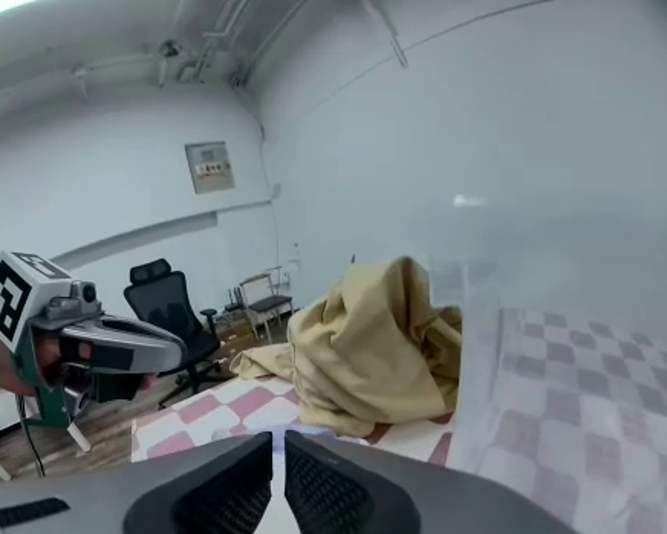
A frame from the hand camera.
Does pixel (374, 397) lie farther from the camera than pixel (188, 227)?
No
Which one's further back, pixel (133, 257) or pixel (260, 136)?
pixel (260, 136)
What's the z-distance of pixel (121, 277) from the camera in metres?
1.64
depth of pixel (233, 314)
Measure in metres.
2.26
